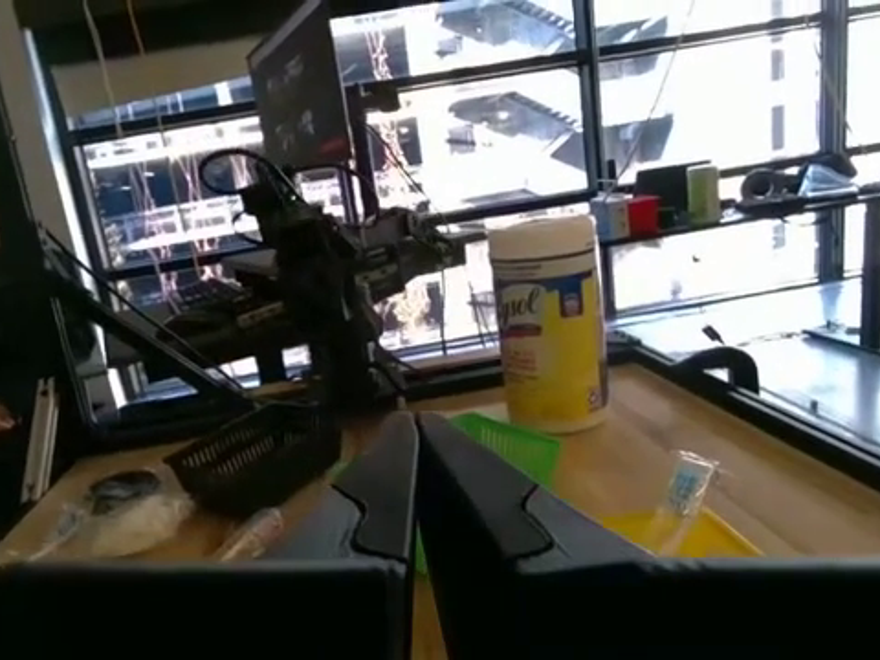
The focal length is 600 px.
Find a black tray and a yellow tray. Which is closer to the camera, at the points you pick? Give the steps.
Black tray: at (241, 468), depth ≈ 58.6 cm
Yellow tray: at (714, 539), depth ≈ 32.9 cm
Comparison: 32.9 < 58.6
Answer: yellow tray
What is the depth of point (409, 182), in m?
3.580
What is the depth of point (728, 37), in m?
3.375
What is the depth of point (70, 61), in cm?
313.5
